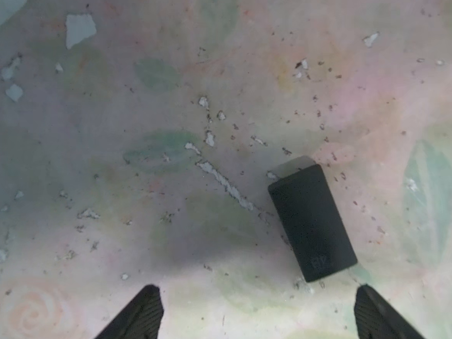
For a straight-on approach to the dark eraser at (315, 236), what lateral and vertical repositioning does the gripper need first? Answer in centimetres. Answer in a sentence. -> The offset is 2.3 cm right and 0.1 cm up.
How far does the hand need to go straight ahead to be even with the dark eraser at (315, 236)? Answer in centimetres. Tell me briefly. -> About 1.9 cm.
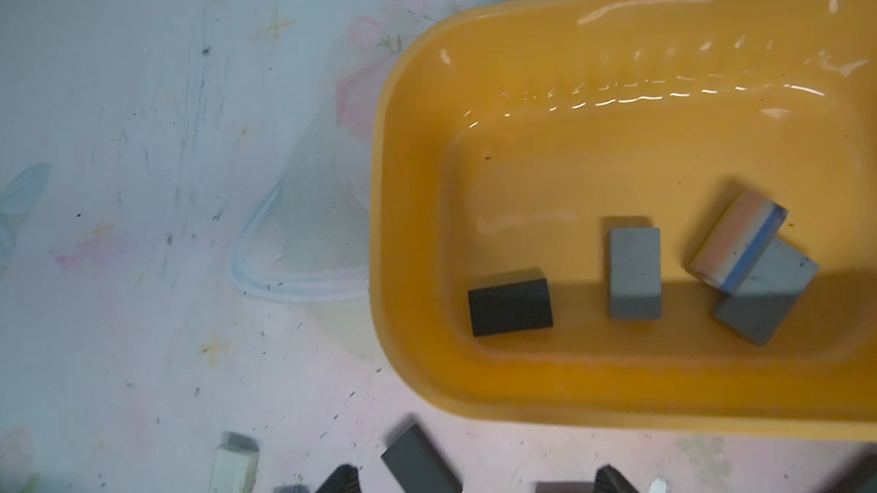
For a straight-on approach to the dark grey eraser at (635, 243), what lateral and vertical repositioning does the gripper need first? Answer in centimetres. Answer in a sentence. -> The offset is 7.9 cm right and 1.7 cm up.
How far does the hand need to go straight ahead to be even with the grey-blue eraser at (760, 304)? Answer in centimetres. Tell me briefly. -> About 7.9 cm.
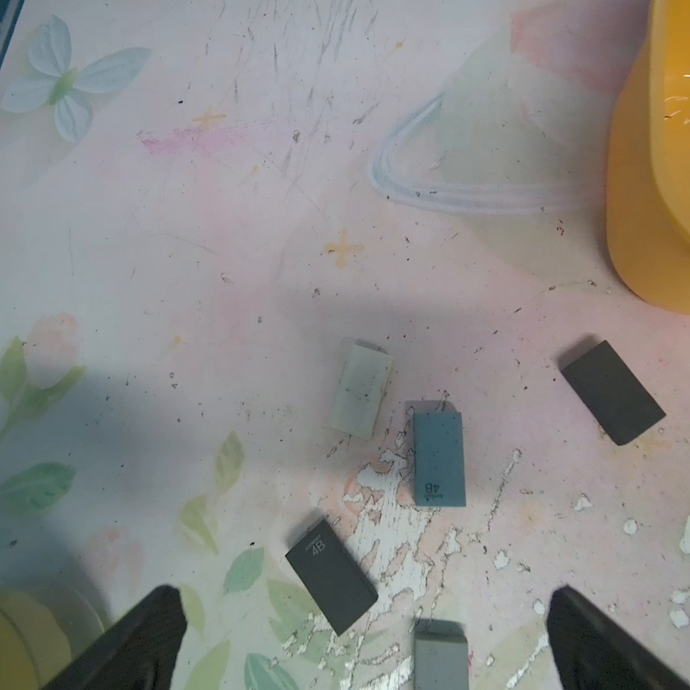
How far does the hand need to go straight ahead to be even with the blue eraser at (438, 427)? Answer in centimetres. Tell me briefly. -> About 9.9 cm.
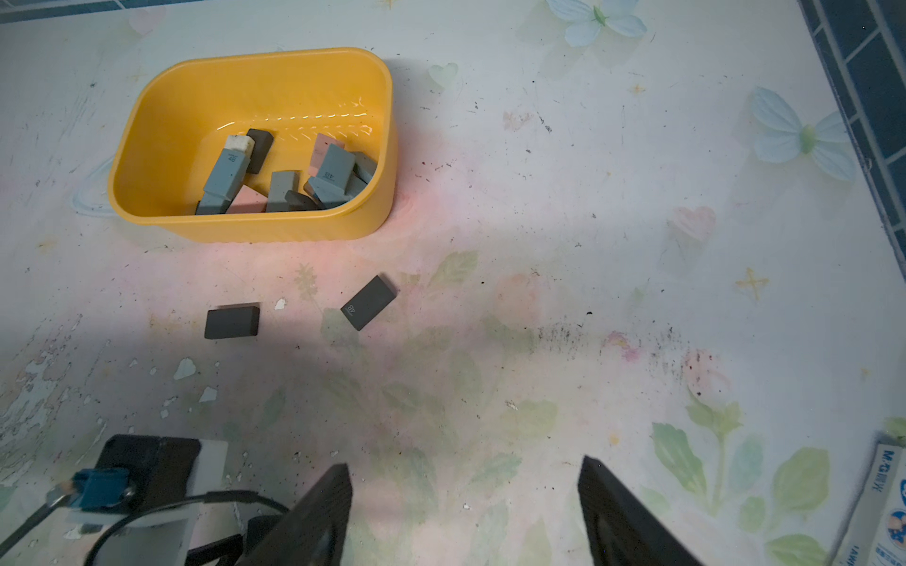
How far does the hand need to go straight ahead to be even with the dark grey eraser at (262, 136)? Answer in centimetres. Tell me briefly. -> About 31.0 cm.
